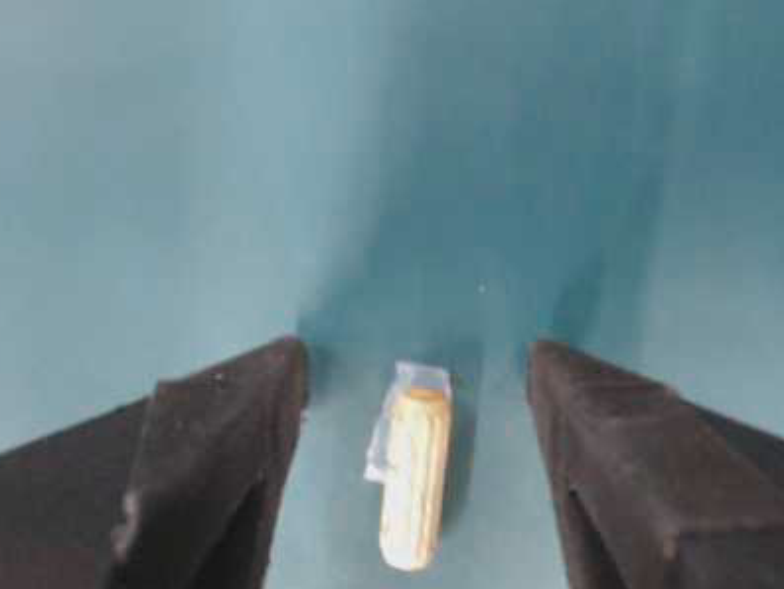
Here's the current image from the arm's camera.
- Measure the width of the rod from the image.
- 1.3 cm
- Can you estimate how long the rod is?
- 3.0 cm
